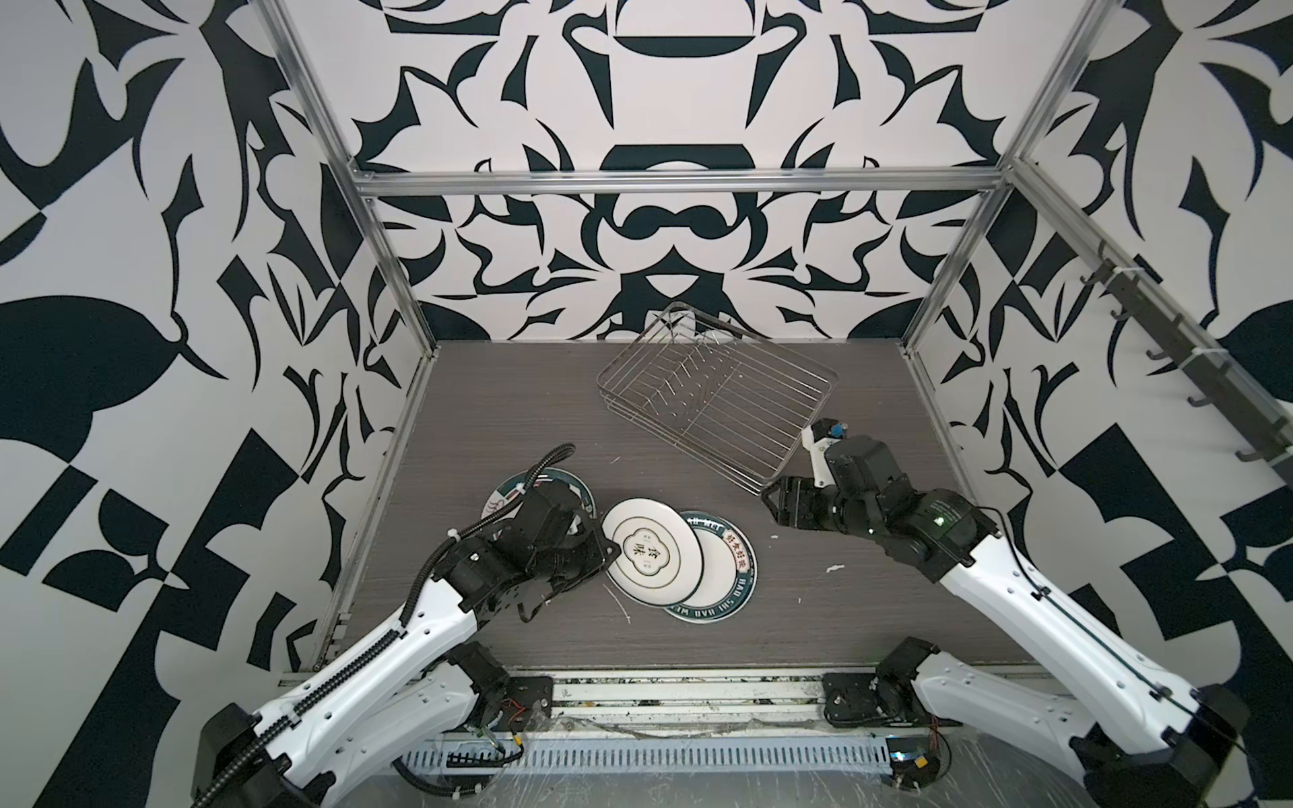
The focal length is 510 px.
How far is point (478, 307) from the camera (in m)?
1.183
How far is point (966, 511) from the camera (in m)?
0.510
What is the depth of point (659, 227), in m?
1.043
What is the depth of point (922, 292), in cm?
116.8
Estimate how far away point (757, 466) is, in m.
0.995
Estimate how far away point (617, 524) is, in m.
0.799
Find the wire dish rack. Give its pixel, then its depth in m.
(739, 402), 1.096 m
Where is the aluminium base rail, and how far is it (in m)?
(618, 706), 0.766 m
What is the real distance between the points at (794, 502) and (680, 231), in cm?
62.9
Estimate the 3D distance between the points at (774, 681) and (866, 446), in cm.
45.5
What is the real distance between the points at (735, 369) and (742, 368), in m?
0.017
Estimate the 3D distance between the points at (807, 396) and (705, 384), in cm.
23.5
